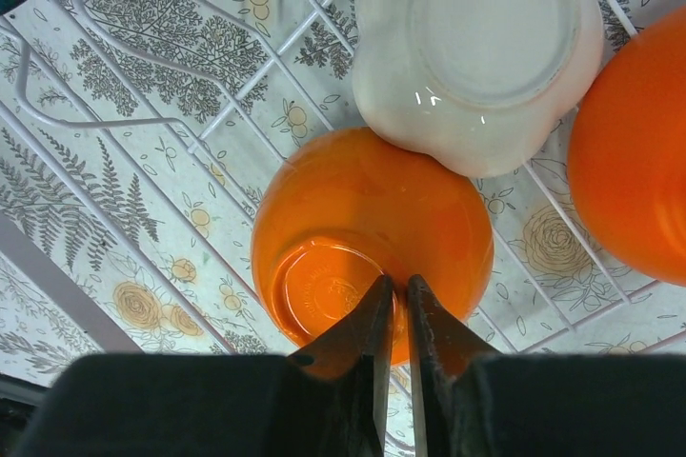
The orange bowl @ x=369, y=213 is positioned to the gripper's left.
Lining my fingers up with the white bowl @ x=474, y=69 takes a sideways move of 2.4 centimeters right.
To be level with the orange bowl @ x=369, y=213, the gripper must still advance 1.9 centimeters.
